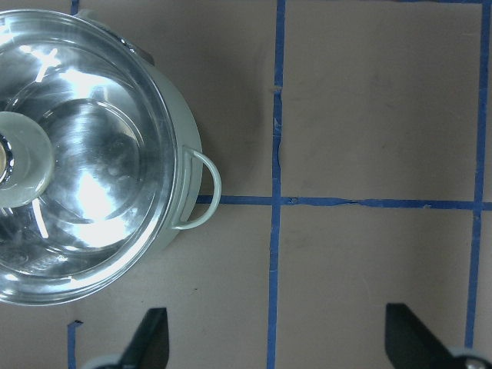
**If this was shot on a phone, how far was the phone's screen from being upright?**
86°

